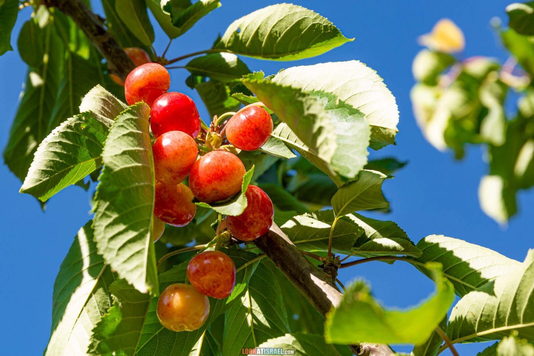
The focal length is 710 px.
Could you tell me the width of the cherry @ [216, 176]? 2.3 cm.
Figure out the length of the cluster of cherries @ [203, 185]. 10.9 cm.
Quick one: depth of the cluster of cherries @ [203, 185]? 28.4 cm.
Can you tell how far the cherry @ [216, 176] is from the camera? 28.3 cm.
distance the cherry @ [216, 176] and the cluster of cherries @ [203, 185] 0.7 cm.
